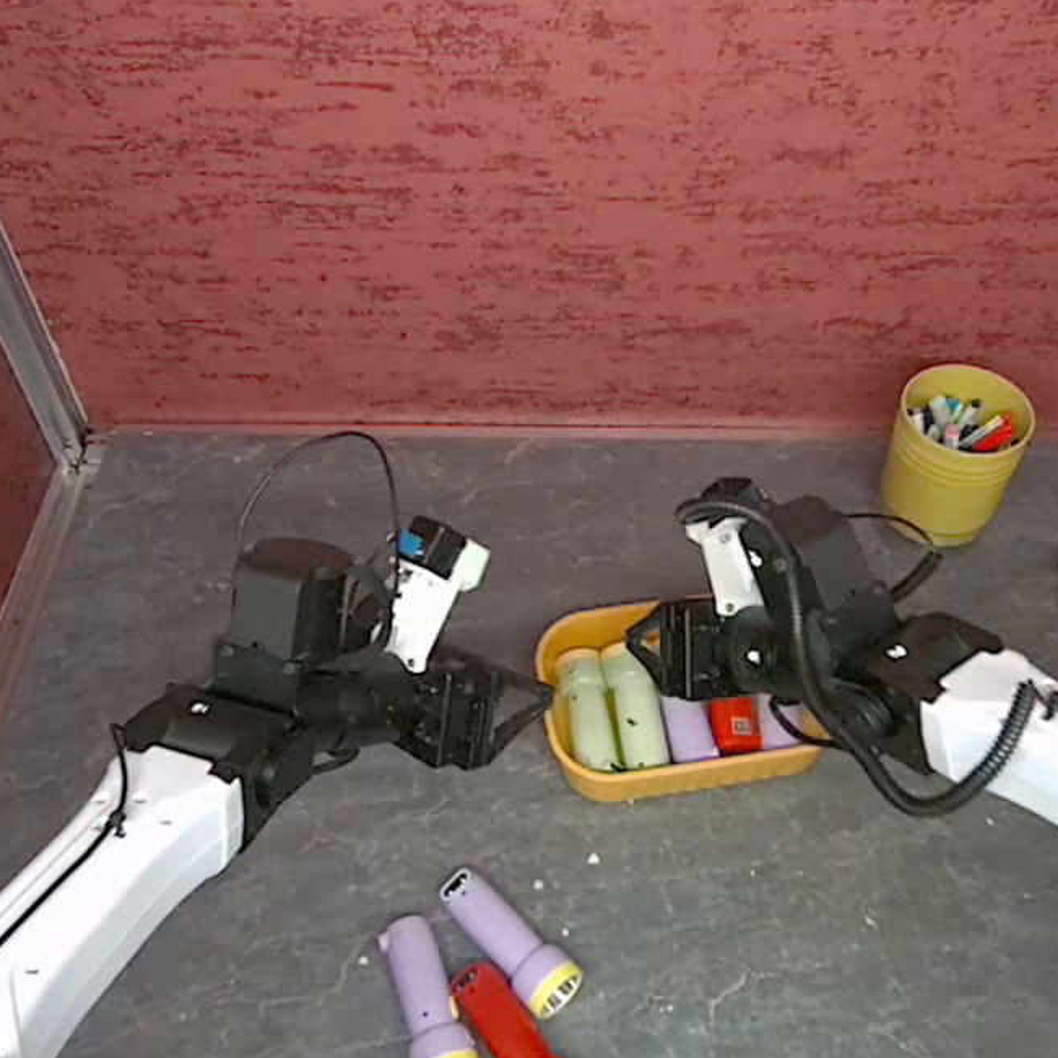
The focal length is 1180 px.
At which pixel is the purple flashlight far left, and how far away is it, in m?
(444, 1055), 0.807 m
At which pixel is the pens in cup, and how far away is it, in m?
(962, 426), 1.102 m
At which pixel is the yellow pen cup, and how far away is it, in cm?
(954, 457), 103.6 cm
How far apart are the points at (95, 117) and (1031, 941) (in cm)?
100.7
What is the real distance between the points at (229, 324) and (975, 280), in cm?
72.0
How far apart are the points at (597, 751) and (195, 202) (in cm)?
60.2
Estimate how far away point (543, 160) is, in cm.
100.8
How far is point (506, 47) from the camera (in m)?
0.935
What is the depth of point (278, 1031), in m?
0.857
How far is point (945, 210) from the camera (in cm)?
105.2
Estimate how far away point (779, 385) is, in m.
1.222
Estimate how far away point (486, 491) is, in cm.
118.8
